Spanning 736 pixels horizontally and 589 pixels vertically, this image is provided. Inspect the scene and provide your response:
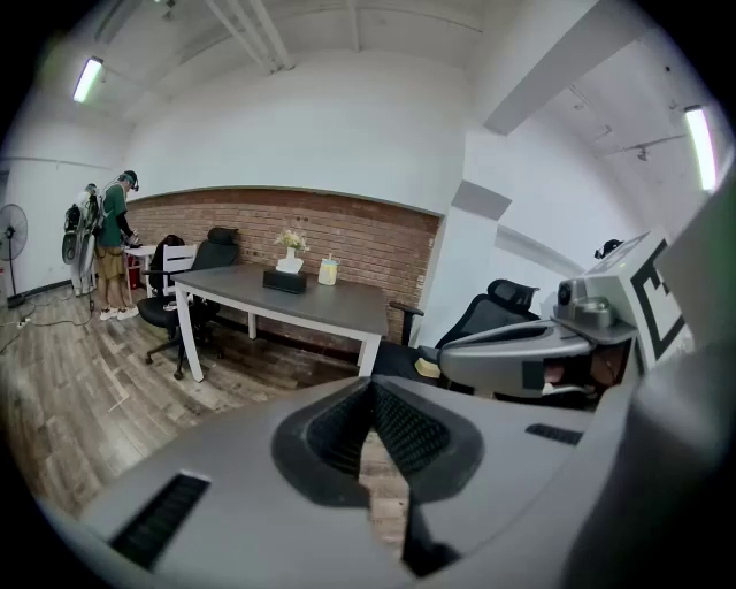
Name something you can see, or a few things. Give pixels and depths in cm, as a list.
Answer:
- brick wall [368, 231]: 136.3 cm

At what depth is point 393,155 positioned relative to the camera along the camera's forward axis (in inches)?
42.72

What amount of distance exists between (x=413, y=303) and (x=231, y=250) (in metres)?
1.673

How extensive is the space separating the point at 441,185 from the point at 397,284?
862mm

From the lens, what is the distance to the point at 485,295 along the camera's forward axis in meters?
1.078

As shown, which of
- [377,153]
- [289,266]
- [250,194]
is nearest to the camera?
[289,266]

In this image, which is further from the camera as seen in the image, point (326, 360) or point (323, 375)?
point (326, 360)

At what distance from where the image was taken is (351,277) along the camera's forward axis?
1453 mm

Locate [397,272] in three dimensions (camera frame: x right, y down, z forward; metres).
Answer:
(0.233, -0.192, 1.432)

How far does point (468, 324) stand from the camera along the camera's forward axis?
108.1 centimetres

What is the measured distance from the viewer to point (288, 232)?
46.38 inches

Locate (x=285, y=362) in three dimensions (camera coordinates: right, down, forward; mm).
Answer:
(-726, 591, 1364)

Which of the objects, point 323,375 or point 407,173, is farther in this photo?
point 323,375

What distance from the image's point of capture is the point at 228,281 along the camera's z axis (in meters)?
0.816

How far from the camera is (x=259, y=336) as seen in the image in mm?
1578

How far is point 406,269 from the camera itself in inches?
56.14

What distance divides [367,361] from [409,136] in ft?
5.148

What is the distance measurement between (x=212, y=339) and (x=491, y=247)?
2557 millimetres
